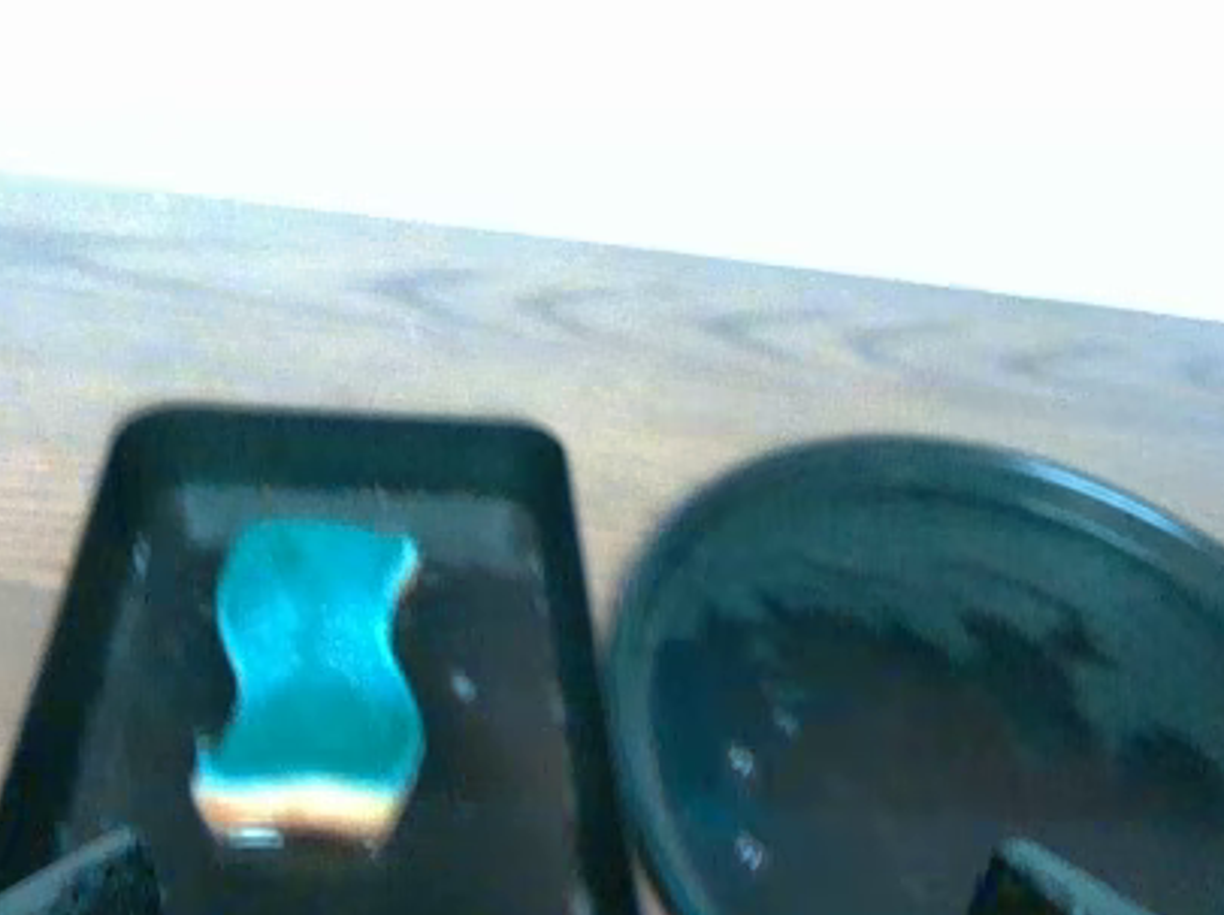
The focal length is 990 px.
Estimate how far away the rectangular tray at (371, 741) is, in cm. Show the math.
Real size ~ 19.3 cm
Edge pixels: (19, 741), (605, 741)
Size in the image = 605 - 19 = 586 px
Depth = focal length * real size / size in the image = 990 * 19.3 / 586 = 32.6 cm
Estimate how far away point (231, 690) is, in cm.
36.1
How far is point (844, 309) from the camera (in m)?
0.634
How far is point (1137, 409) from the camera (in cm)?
60.4
